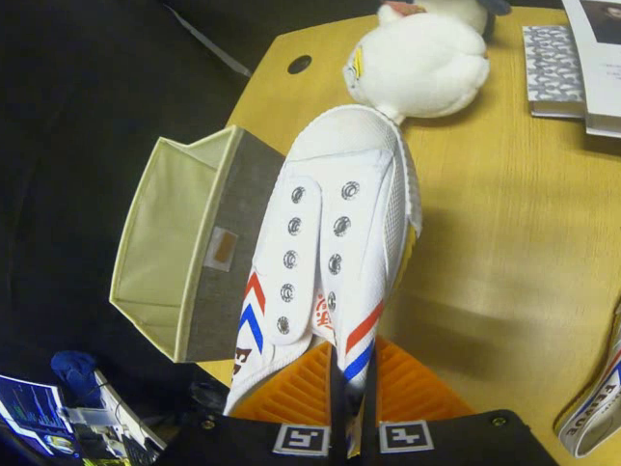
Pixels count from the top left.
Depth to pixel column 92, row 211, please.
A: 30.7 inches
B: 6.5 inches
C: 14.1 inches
A: 30.7 inches
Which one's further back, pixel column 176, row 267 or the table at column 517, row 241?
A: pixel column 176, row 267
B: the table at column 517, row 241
A: pixel column 176, row 267
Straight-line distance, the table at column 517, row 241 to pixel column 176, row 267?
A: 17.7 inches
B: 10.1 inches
A: 17.7 inches
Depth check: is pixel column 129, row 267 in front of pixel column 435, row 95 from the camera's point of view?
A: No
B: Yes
A: No
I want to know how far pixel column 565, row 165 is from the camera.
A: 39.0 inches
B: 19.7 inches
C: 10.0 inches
C: 10.0 inches
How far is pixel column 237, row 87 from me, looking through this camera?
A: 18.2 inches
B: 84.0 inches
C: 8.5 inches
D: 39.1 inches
D: 39.1 inches
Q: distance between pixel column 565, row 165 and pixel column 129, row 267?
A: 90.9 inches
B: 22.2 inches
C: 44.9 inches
B: 22.2 inches
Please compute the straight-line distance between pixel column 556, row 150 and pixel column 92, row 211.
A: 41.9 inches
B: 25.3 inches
A: 41.9 inches
